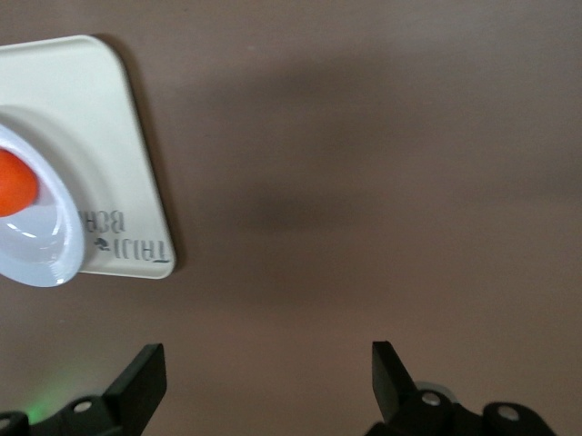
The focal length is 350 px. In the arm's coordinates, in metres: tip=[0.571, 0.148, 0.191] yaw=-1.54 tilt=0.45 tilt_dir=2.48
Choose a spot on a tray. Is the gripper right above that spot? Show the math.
Tray: pixel (100, 109)
Spot straight below the gripper: (340, 195)
Error right in the image ≈ -0.246 m
Error up in the image ≈ 0.071 m
Image right, in the arm's axes = (cos(yaw), sin(yaw)) = (cos(-1.54), sin(-1.54)) = (0.031, -1.000)
Image up, in the arm's axes = (-sin(yaw), cos(yaw)) = (1.000, 0.031)
Move = error right × image right + error up × image up = -0.246 × (0.031, -1.000) + 0.071 × (1.000, 0.031) = (0.063, 0.248) m
Target = tip + move = (0.571, 0.148) + (0.063, 0.248) = (0.634, 0.396) m
Distance to move = √(0.063² + 0.248²) = 0.256 m
Lined up (within 0.02 m)? 0.256 ≥ 0.02, so no
